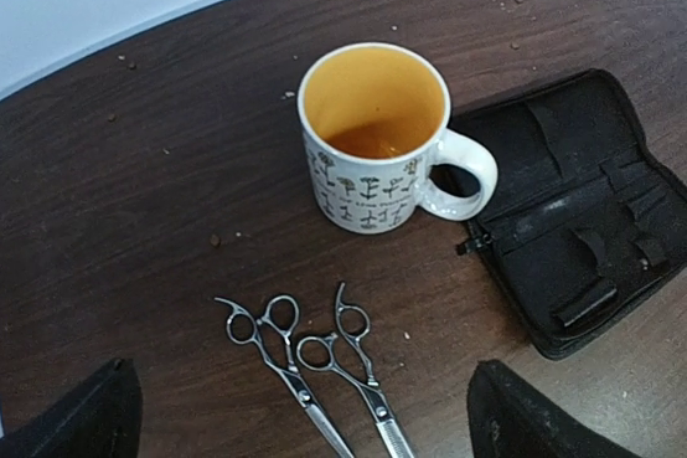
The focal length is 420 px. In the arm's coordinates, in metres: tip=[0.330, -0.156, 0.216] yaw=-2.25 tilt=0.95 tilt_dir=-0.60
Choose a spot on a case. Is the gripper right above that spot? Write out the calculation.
Case: at (578, 235)
Going straight down, the gripper lands at: (335, 389)
Offset right in the image ~ 0.203 m
Offset up in the image ~ 0.100 m
Image right, in the arm's axes = (cos(yaw), sin(yaw)) = (cos(-2.25), sin(-2.25)) = (-0.628, -0.778)
Image up, in the arm's axes = (-sin(yaw), cos(yaw)) = (0.778, -0.628)
Move = offset right * image right + offset up * image up = 0.203 * (-0.628, -0.778) + 0.100 * (0.778, -0.628) = (-0.050, -0.221) m
Target = tip + move = (0.330, -0.156) + (-0.050, -0.221) = (0.280, -0.377) m
Length of the move = sqrt((-0.050)**2 + (-0.221)**2) = 0.227 m
Lined up (within 0.02 m)? 0.227 >= 0.02, so no
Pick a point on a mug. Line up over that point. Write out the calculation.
Mug: at (373, 101)
Going straight down, the gripper lands at: (335, 389)
Offset right in the image ~ 0.035 m
Offset up in the image ~ 0.189 m
Image right, in the arm's axes = (cos(yaw), sin(yaw)) = (cos(-2.25), sin(-2.25)) = (-0.628, -0.778)
Image up, in the arm's axes = (-sin(yaw), cos(yaw)) = (0.778, -0.628)
Move = offset right * image right + offset up * image up = 0.035 * (-0.628, -0.778) + 0.189 * (0.778, -0.628) = (0.125, -0.146) m
Target = tip + move = (0.330, -0.156) + (0.125, -0.146) = (0.455, -0.302) m
Length of the move = sqrt(0.125**2 + (-0.146)**2) = 0.192 m
Lined up already (within 0.02 m)? 0.192 >= 0.02, so no
